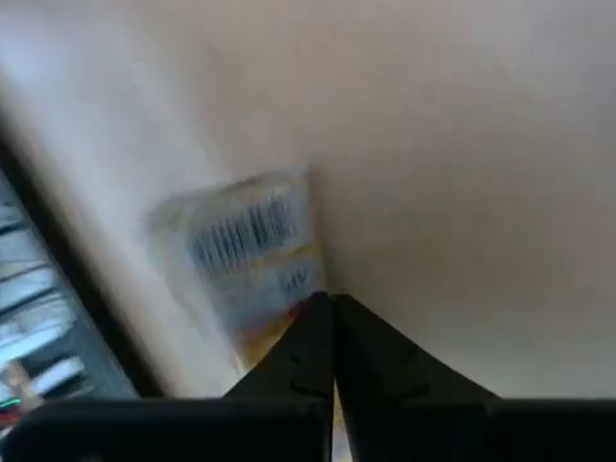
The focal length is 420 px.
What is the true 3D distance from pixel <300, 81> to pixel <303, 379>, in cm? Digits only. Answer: 5.6
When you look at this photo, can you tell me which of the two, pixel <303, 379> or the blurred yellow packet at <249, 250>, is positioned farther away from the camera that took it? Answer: blurred yellow packet at <249, 250>
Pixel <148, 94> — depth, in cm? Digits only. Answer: 11.8
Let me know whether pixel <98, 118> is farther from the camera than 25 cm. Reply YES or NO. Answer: NO
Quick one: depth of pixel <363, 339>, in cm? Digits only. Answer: 7.8
